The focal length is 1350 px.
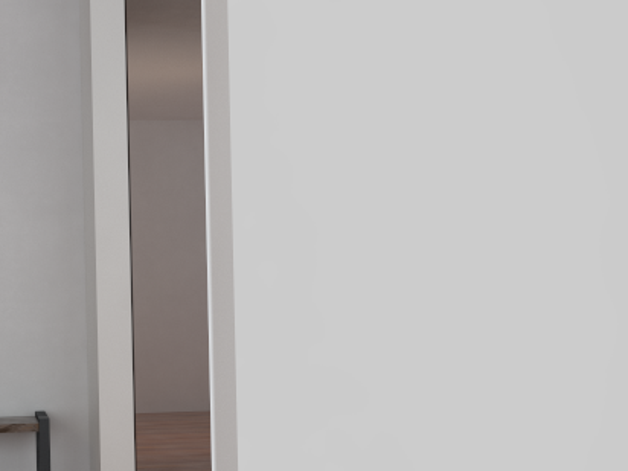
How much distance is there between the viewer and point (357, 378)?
96 cm

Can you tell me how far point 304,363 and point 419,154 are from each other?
0.56 ft

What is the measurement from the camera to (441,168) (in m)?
0.98

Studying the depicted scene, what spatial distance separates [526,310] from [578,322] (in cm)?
4

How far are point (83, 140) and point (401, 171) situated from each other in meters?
4.97

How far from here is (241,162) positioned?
94cm

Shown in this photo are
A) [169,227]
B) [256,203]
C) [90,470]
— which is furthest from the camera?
[169,227]

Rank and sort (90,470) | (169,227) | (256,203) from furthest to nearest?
(169,227) → (90,470) → (256,203)

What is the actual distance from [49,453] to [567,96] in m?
4.67

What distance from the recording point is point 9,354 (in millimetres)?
5739

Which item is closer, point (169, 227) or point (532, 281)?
point (532, 281)

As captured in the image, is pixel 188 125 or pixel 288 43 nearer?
pixel 288 43

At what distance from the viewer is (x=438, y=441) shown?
969 mm

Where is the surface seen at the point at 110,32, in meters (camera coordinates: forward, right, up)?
(5.38, -0.81, 0.81)

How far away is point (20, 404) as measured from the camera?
5.74 meters

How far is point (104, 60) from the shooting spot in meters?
5.36

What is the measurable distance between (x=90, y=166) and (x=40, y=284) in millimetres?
647

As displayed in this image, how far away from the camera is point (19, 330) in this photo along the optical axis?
18.9ft

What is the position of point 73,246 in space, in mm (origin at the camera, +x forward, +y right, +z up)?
(5833, -1045, -45)

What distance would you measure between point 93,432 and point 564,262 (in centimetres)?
476

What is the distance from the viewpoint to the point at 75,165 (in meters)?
5.85

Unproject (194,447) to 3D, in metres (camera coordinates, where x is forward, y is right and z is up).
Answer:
(8.77, -0.78, -1.39)
